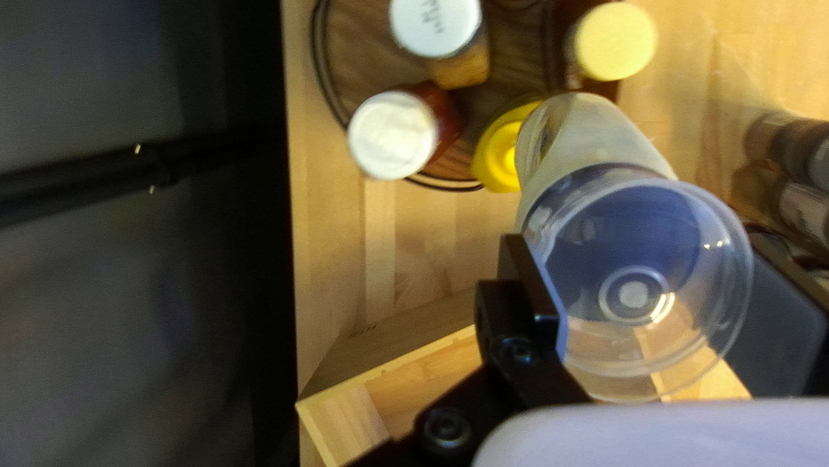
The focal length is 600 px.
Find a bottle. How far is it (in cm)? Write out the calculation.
Location: (437, 19)
Edge pixels: (394, 36), (482, 18)
Span in pixels = sqrt((482 - 394)**2 + (36 - 18)**2) = 90 px
Physical span ~ 4.2 cm
Depth = focal length * physical span / span in pixels = 600 * 4.2 / 90 = 28.0 cm
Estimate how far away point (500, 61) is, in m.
0.440
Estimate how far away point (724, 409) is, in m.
0.079
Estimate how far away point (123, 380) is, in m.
0.583
